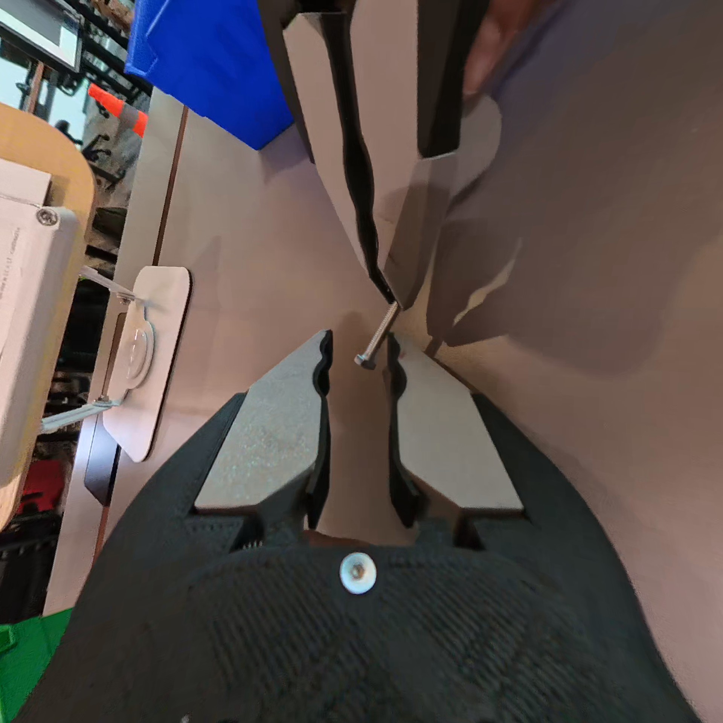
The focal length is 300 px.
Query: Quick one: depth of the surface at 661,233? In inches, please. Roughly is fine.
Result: 5
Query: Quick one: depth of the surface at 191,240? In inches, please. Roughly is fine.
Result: 14
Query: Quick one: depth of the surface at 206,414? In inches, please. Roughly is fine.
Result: 11
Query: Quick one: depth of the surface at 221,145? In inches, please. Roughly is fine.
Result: 13
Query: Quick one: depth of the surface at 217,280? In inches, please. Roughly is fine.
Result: 12
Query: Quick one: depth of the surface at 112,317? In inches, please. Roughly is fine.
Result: 19
